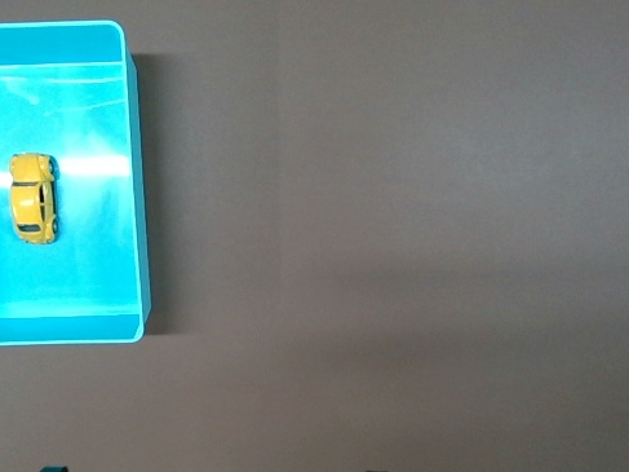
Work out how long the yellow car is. 4.1 in.
